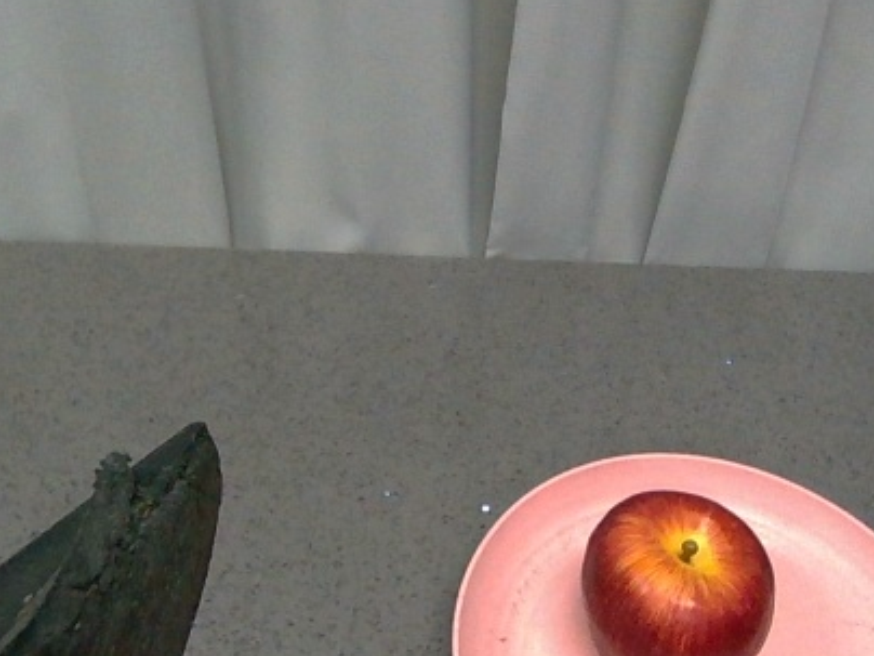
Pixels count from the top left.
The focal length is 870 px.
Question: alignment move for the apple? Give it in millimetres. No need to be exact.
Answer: right: 63, then down: 202

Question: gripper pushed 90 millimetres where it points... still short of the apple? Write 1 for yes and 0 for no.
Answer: 1

